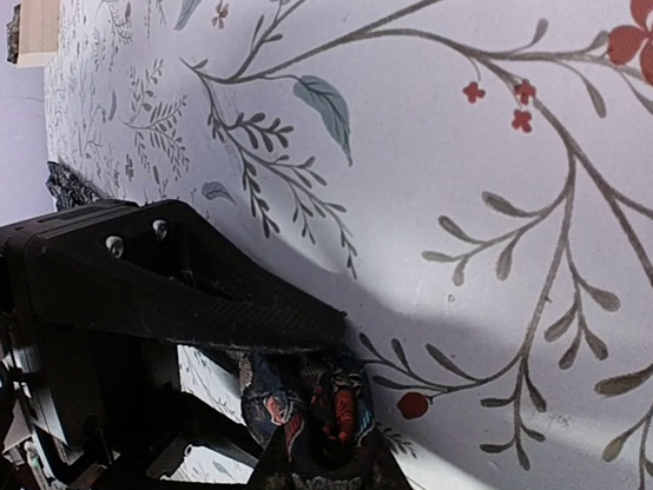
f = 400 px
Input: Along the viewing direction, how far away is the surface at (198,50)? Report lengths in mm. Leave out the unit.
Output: 133
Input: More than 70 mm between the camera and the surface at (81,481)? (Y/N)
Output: Y.
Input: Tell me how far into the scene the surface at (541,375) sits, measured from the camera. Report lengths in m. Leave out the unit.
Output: 0.069
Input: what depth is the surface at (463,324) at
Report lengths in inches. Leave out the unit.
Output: 3.1
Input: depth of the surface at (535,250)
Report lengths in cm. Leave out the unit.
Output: 6.5
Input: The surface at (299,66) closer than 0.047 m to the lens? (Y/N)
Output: N.
